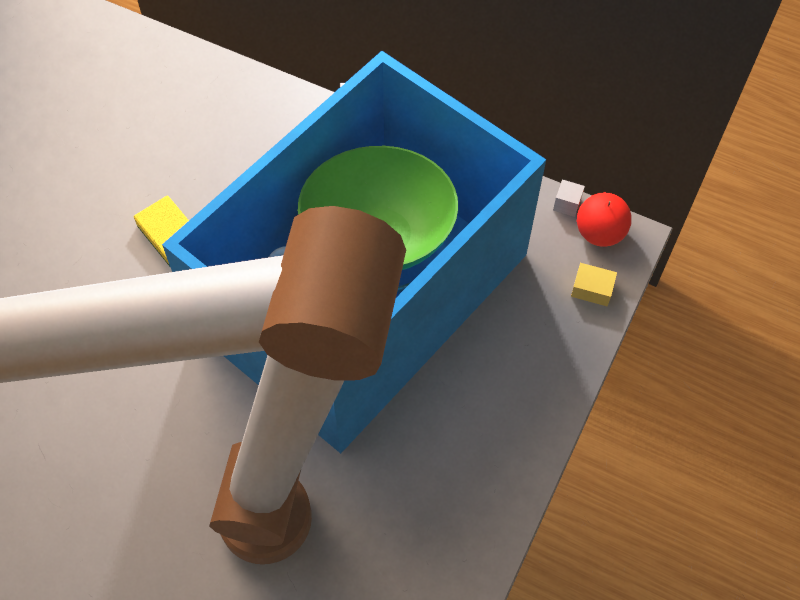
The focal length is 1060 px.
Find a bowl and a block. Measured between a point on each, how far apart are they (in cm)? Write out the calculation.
Bowl: at (389, 194), depth ~ 136.6 cm
Block: at (568, 198), depth ~ 145.6 cm
Difference across the image ~ 24.6 cm
Depth difference = 145.6 - 136.6 = 9.0 cm
Total distance = sqrt(difference across the image**2 + depth difference**2) = sqrt(24.6**2 + 9.0**2) = 26.2 cm
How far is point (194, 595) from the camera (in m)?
1.227
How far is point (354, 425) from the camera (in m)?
1.285
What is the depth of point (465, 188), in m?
1.409
